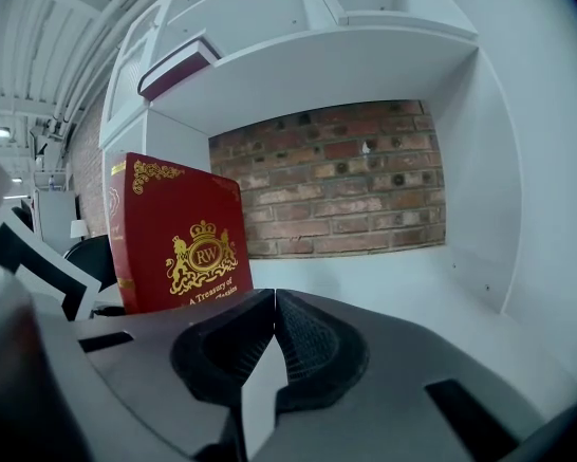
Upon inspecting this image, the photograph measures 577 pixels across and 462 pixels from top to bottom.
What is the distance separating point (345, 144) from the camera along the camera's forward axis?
437 millimetres

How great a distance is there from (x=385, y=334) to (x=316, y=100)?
0.47 metres

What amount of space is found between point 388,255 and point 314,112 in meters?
0.49

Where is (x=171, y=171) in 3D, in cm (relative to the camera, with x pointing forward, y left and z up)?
(13.0, 11.7, 5.8)

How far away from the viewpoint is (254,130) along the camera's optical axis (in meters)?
0.48

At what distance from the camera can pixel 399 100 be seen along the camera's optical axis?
36.4 centimetres

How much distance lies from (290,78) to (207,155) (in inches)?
13.32

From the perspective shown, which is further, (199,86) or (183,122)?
(183,122)

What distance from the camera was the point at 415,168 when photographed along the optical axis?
40.9 centimetres

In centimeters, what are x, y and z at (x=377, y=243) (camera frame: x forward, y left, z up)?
(48.4, -28.5, -4.4)

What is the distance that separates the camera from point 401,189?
0.43 m

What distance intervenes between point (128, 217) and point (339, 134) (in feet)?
1.74

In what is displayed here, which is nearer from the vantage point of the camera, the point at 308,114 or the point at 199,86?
the point at 199,86

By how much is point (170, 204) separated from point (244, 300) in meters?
0.12

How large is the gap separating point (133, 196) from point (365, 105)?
1.979 ft

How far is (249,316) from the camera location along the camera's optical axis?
0.08 m

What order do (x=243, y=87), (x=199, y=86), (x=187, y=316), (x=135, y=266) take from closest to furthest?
(x=187, y=316)
(x=135, y=266)
(x=199, y=86)
(x=243, y=87)

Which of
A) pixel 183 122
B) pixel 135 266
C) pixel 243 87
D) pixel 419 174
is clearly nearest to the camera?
pixel 135 266

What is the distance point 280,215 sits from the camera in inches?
20.70

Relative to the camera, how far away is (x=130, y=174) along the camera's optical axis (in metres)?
0.09

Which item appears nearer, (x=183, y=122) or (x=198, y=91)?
(x=198, y=91)

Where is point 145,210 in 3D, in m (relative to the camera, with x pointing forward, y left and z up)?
(0.109, 0.126, 0.015)

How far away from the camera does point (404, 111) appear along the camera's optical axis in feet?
1.22
